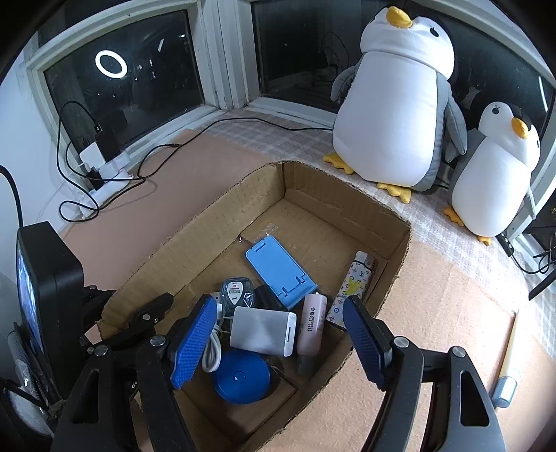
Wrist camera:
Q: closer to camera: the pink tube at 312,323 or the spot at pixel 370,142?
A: The pink tube at 312,323.
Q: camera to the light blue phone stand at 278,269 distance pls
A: 8.4 inches.
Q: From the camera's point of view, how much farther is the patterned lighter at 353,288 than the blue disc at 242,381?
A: 1.7 inches.
